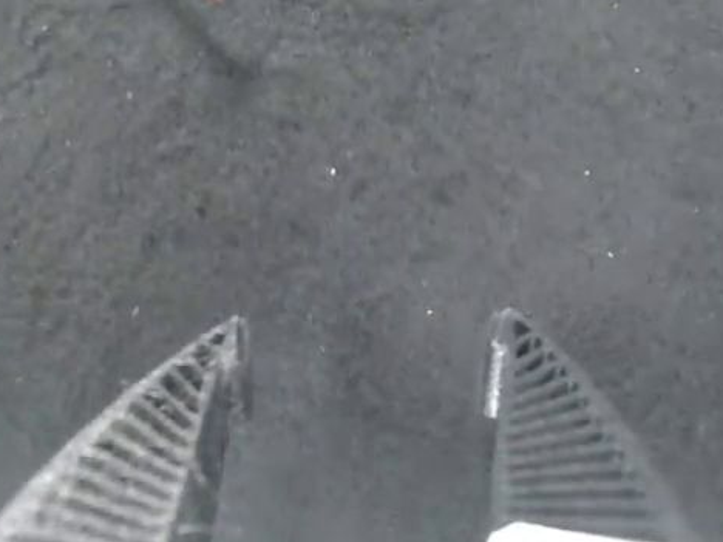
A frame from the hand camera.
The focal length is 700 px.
what depth is the spot at pixel (640, 369) at
Reply in plain English.
Roughly 6 inches from the viewpoint.
What's the length of the vector from the spot at pixel (482, 44) to the spot at pixel (178, 118)? Reply in plain English.
Just about 3 inches.
What's the distance between the spot at pixel (295, 405) and the spot at pixel (640, 369)? Reply in plain English.
Close to 3 inches.
Less than 3 inches between the lens and the spot at pixel (178, 118)?
no
